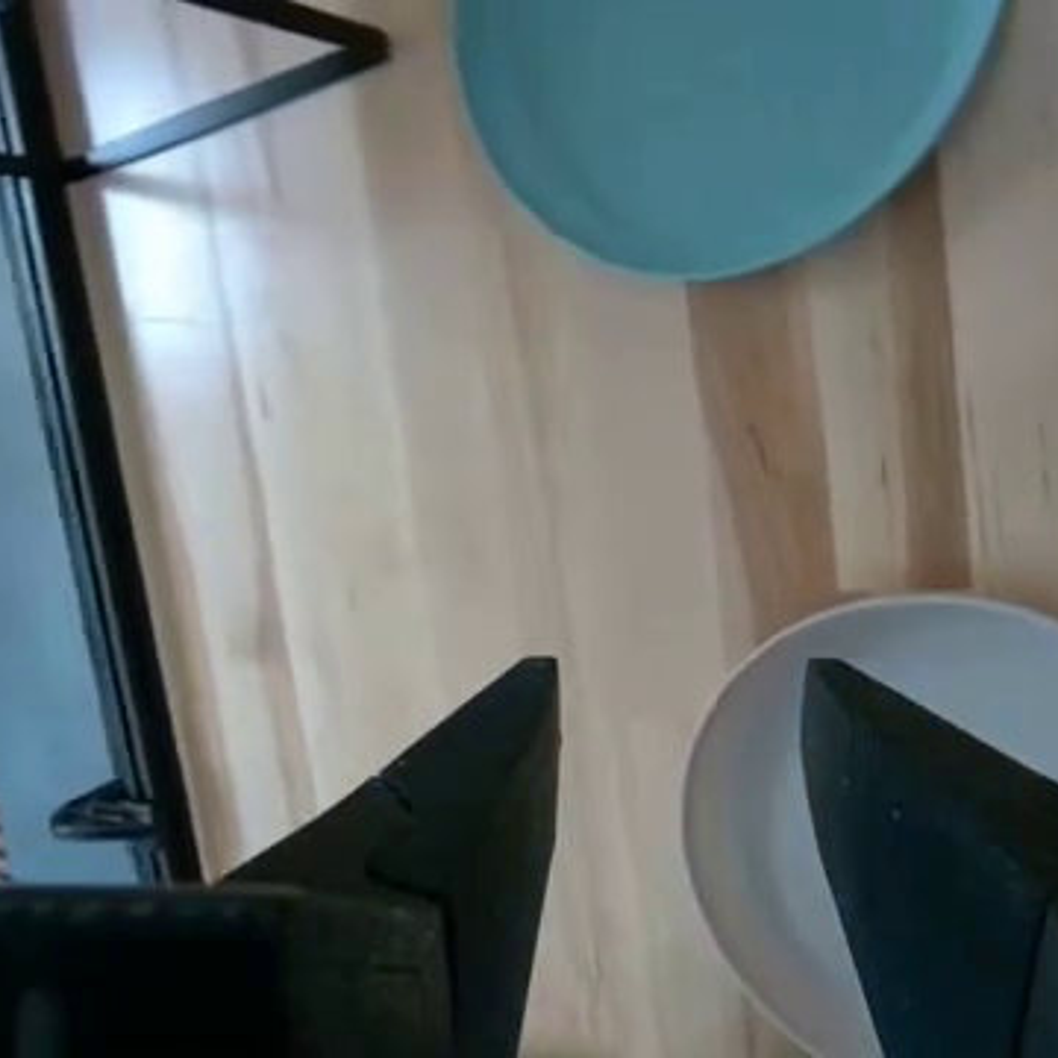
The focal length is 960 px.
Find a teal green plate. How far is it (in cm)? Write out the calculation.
Pixel: (700, 127)
Opposite edges: (480, 139), (936, 139)
Apparent size = 936 - 480 = 456 px
Physical size: about 15.8 cm
Distance = focal length * physical size / apparent size = 960 * 15.8 / 456 = 33.3 cm
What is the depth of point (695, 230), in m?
0.328
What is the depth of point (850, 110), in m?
0.300
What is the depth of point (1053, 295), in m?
0.286
